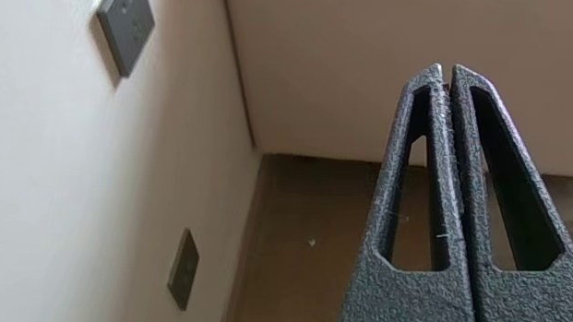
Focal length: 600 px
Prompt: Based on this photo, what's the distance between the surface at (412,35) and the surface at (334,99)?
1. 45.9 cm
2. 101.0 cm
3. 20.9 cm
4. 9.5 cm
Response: 3.

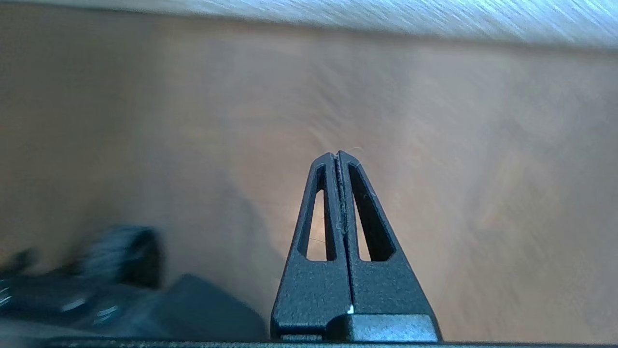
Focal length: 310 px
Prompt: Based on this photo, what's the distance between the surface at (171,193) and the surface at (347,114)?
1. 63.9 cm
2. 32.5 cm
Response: 2.

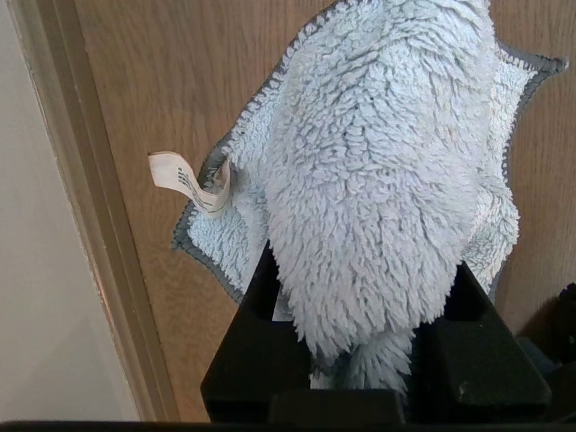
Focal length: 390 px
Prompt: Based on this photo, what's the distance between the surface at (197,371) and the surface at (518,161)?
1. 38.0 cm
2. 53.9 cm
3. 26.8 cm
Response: 2.

